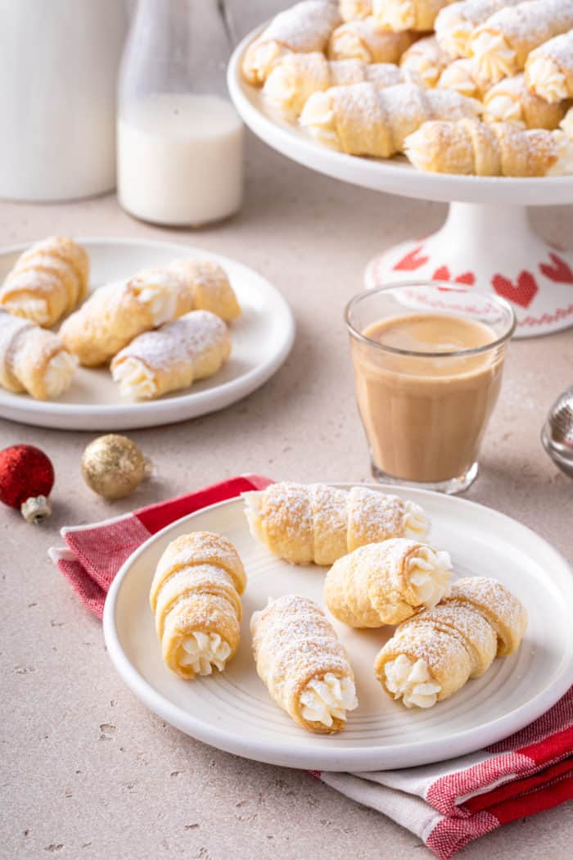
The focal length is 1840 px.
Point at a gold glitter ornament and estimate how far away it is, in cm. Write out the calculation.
Location: (115, 466)
Edge pixels: (82, 459), (151, 473)
Size in pixels = √((151 − 82)² + (473 − 459)²) = 70 px
True size ≈ 3.2 cm
Depth = focal length × true size / size in pixels = 1840 × 3.2 / 70 = 84.1 cm
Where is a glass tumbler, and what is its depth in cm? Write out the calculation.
Location: (428, 378)
Edge pixels: (424, 486), (430, 282)
Size in pixels = √((430 − 424)² + (486 − 282)²) = 204 px
True size ≈ 9.3 cm
Depth = focal length × true size / size in pixels = 1840 × 9.3 / 204 = 83.9 cm
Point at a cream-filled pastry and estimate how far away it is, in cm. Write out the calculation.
Location: (328, 519)
Edge pixels: (247, 519), (428, 519)
Size in pixels = 428 − 247 = 181 px
True size ≈ 7.5 cm
Depth = focal length × true size / size in pixels = 1840 × 7.5 / 181 = 76.2 cm
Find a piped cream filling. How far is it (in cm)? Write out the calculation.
Location: (430, 575)
Edge pixels: (429, 608), (430, 547)
Size in pixels = √((430 − 429)² + (608 − 547)²) = 61 px
True size ≈ 2.3 cm
Depth = focal length × true size / size in pixels = 1840 × 2.3 / 61 = 69.4 cm
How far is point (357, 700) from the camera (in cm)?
69.7
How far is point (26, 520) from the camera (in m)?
0.832
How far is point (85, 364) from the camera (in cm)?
93.4
